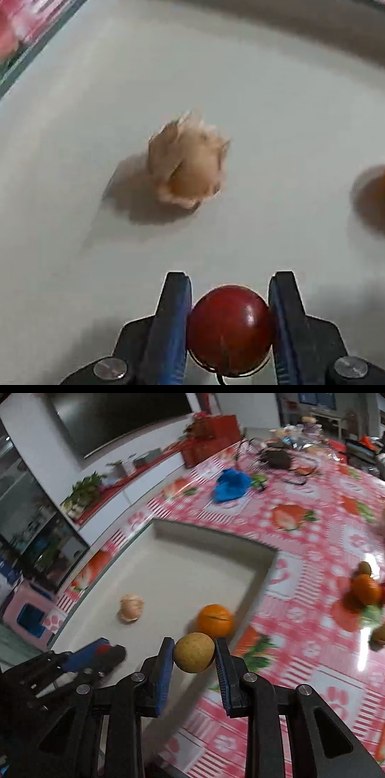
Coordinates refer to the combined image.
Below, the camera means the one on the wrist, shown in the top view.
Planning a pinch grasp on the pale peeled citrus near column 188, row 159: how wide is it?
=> approximately 3.0 centimetres
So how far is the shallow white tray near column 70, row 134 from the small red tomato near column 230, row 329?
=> approximately 11.7 centimetres
